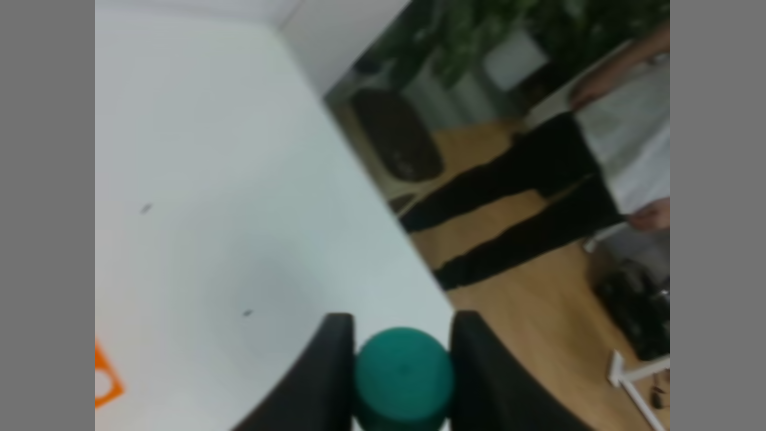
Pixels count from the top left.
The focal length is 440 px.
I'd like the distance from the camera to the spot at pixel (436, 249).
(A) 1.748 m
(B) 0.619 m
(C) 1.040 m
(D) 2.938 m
(A) 1.748 m
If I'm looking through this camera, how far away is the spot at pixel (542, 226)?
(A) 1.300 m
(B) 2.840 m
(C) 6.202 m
(A) 1.300 m
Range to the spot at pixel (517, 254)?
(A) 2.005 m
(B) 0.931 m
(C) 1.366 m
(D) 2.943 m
(C) 1.366 m
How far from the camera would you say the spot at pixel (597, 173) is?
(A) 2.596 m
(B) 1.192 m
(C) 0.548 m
(B) 1.192 m
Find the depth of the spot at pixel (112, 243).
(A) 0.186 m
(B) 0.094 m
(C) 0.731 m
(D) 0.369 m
(D) 0.369 m
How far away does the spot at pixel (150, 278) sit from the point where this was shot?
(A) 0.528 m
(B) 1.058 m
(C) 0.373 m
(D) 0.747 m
(C) 0.373 m
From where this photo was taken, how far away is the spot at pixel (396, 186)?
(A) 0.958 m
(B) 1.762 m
(A) 0.958 m
